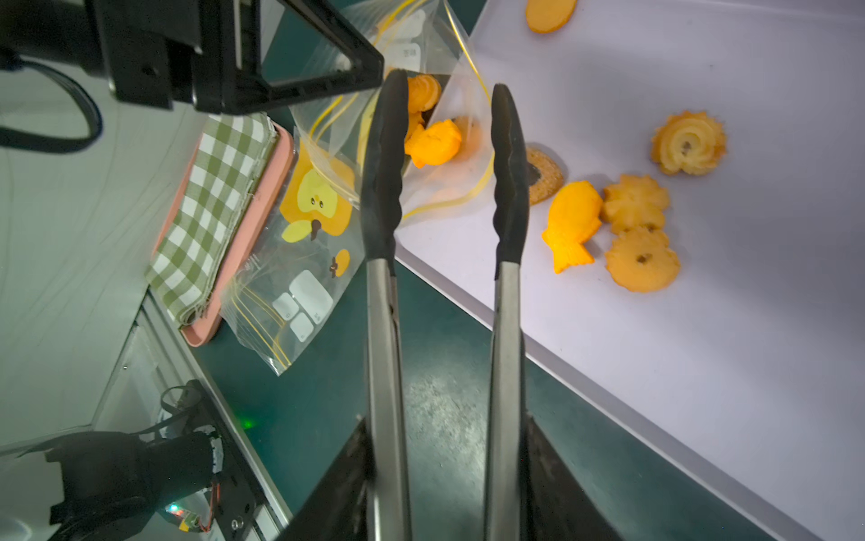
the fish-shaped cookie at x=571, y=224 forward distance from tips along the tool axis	5.6 in
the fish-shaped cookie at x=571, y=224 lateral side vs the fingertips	right
